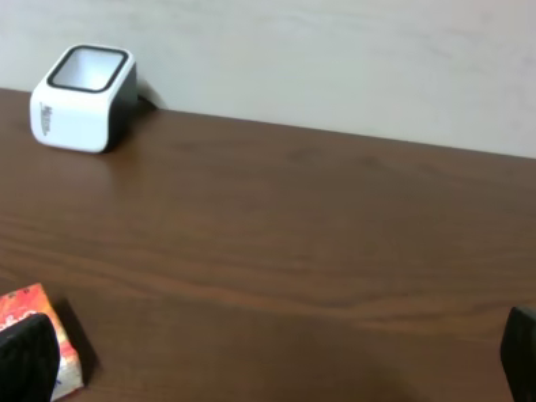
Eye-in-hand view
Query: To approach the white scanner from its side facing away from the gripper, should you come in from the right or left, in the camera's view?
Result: Left
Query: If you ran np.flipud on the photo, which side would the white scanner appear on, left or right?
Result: Left
